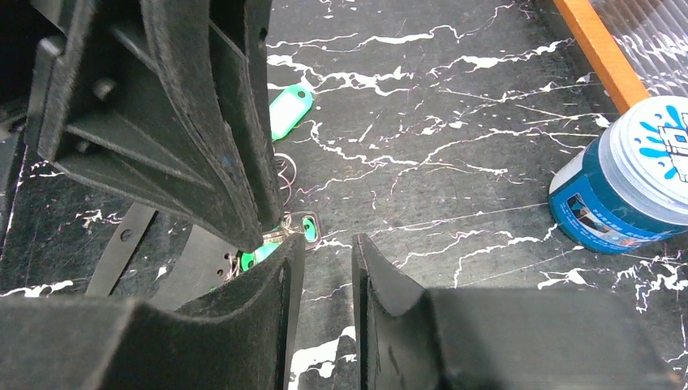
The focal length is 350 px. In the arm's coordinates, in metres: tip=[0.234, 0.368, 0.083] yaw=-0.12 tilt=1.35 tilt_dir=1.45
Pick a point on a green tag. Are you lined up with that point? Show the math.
Green tag: at (292, 103)
Where the gripper would land if lowered straight down: (330, 279)
Gap right in the image ~ -0.027 m
Gap up in the image ~ 0.126 m
Image right, in the arm's axes = (cos(yaw), sin(yaw)) = (cos(-0.12), sin(-0.12)) = (0.993, -0.120)
Image up, in the arm's axes = (-sin(yaw), cos(yaw)) = (0.120, 0.993)
Move = gap right * image right + gap up * image up = -0.027 * (0.993, -0.120) + 0.126 * (0.120, 0.993) = (-0.012, 0.128) m
Goal = tip + move = (0.234, 0.368) + (-0.012, 0.128) = (0.222, 0.496) m
Length of the move = sqrt((-0.012)**2 + 0.128**2) = 0.129 m
Lined up (within 0.02 m)? 0.129 >= 0.02, so no
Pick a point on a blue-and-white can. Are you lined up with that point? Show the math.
Blue-and-white can: at (620, 187)
Where the gripper would land if lowered straight down: (330, 279)
Gap right in the image ~ 0.145 m
Gap up in the image ~ 0.030 m
Image right, in the arm's axes = (cos(yaw), sin(yaw)) = (cos(-0.12), sin(-0.12)) = (0.993, -0.120)
Image up, in the arm's axes = (-sin(yaw), cos(yaw)) = (0.120, 0.993)
Move = gap right * image right + gap up * image up = 0.145 * (0.993, -0.120) + 0.030 * (0.120, 0.993) = (0.148, 0.012) m
Goal = tip + move = (0.234, 0.368) + (0.148, 0.012) = (0.382, 0.380) m
Length of the move = sqrt(0.148**2 + 0.012**2) = 0.148 m
Lined up (within 0.02 m)? 0.148 >= 0.02, so no
